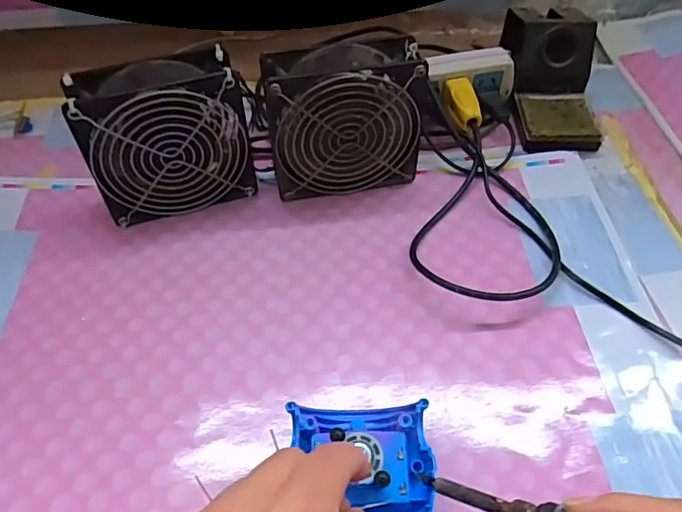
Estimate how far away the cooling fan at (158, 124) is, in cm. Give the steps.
Opposite edges: (64, 119), (240, 84)
True size ≈ 14.1 cm
Size in pixels = √((240 − 64)² + (119 − 84)²) = 179 px
Focal length ≈ 550 px
Distance from the camera = focal length × true size ÷ size in pixels = 550 × 14.1 ÷ 179 = 43.3 cm
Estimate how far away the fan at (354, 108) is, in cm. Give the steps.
Opposite edges: (259, 78), (427, 77)
True size ≈ 13.4 cm
Size in pixels = √((427 − 259)² + (78 − 77)²) = 168 px
Distance from the camera = focal length × true size ÷ size in pixels = 550 × 13.4 ÷ 168 = 43.9 cm
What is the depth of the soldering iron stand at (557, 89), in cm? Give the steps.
Opposite edges: (551, 8), (551, 151)
True size ≈ 13.6 cm
Size in pixels = 151 − 8 = 143 px
Distance from the camera = focal length × true size ÷ size in pixels = 550 × 13.6 ÷ 143 = 52.3 cm
